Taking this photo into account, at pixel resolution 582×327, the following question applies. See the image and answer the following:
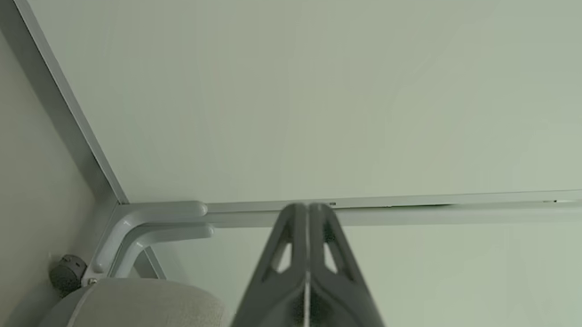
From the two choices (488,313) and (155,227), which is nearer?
(155,227)

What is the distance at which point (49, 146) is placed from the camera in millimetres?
768

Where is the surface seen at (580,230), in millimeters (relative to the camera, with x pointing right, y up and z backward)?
(583, -135, -858)

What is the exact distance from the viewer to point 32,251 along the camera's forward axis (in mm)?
702

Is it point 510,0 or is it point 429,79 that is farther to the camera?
point 429,79

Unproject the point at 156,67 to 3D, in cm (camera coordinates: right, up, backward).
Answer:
(-20.4, 14.7, -68.2)

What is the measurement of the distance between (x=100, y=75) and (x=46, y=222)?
27.4 centimetres

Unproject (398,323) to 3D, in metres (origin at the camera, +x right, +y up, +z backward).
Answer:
(0.283, -0.417, -1.114)

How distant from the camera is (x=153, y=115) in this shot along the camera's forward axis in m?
0.740

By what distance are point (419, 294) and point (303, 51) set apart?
674 millimetres

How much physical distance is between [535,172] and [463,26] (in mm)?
327

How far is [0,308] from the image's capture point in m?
0.626

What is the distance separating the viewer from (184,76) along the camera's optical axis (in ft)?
2.261

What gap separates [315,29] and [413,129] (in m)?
0.236

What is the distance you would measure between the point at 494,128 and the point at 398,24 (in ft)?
0.819

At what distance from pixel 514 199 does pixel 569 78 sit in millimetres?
255

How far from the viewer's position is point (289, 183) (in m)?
0.825

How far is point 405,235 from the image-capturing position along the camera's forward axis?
2.945 ft

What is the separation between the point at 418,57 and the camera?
64.7 centimetres

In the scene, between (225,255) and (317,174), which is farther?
(225,255)

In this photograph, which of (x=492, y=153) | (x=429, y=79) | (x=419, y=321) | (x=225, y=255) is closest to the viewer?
(x=429, y=79)

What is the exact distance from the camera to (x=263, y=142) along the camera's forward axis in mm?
765

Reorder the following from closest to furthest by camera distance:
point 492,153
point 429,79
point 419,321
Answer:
point 429,79 → point 492,153 → point 419,321
